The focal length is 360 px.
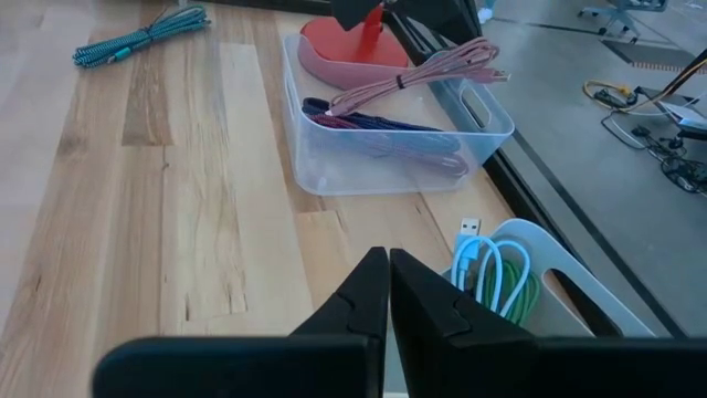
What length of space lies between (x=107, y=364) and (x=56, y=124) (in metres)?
0.348

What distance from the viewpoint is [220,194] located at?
289 mm

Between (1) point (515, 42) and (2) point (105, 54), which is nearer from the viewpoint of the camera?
(2) point (105, 54)

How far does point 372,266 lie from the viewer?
0.297ft

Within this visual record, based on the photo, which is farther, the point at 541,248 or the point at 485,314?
the point at 541,248

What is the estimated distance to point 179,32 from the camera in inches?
16.36

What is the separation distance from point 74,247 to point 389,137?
226mm

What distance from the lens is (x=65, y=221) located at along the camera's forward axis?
242 mm

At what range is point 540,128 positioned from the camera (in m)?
2.286

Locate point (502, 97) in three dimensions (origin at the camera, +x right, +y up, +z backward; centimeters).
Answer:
(100.4, 69.8, -242.7)

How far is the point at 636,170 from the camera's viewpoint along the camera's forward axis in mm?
2234

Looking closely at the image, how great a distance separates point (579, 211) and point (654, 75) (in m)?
2.573

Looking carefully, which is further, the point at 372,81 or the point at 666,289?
the point at 666,289

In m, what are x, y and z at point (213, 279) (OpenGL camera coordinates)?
(-0.096, -0.053, -0.243)

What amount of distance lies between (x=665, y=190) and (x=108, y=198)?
110.85 inches

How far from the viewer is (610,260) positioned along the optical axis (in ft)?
5.443

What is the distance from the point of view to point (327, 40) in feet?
1.440

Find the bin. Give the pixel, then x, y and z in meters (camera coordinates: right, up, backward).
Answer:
(386, 122), at (0.031, 0.077, -0.352)
